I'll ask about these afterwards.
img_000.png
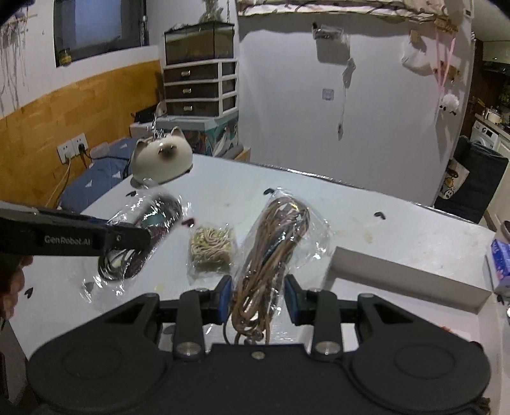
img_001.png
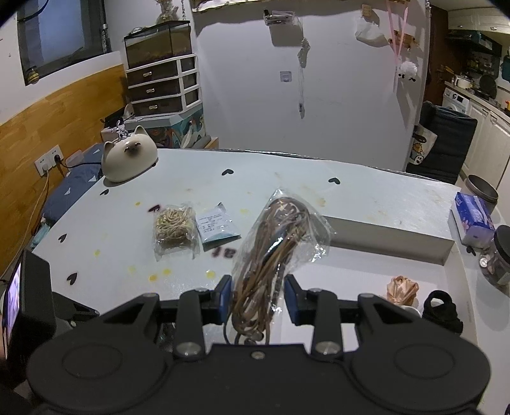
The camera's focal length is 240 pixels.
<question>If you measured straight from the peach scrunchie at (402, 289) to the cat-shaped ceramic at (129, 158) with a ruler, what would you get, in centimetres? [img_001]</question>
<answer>My estimate is 67.2cm.</answer>
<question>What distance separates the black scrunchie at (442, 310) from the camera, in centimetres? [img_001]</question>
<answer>It's 24.2cm away.</answer>
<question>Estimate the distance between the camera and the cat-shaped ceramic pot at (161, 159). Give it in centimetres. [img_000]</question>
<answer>About 54.7cm from the camera.</answer>
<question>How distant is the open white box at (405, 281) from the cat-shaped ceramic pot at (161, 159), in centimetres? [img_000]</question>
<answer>Looks like 58.4cm.</answer>
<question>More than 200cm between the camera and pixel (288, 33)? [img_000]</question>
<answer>No</answer>
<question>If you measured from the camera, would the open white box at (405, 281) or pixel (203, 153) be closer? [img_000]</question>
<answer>The open white box at (405, 281) is nearer the lens.</answer>
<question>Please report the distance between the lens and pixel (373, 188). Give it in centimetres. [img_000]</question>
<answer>Depth: 113.3cm.</answer>
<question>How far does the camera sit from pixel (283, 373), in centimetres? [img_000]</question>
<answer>5.1cm from the camera.</answer>
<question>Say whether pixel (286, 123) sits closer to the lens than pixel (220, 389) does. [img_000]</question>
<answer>No</answer>
